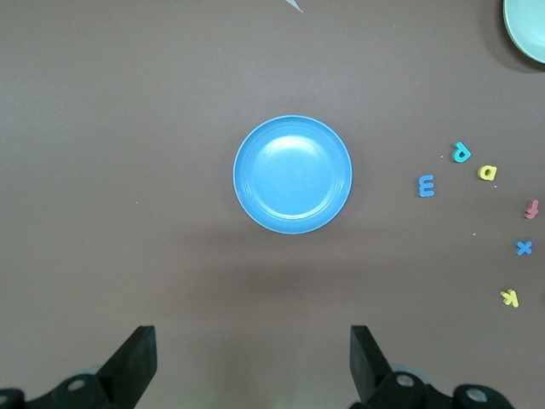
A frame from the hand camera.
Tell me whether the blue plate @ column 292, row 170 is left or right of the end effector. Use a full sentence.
To bring the tool in line with the blue plate @ column 292, row 170, nudge it right.

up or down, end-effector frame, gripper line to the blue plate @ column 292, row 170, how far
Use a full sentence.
Looking through the wrist camera, the vertical separation between the gripper's forward line and the blue plate @ column 292, row 170 is 90 millimetres up.

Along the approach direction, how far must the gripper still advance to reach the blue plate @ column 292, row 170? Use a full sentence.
Projected onto the approach axis, the distance from the fingertips to the blue plate @ column 292, row 170 comes to 411 millimetres.

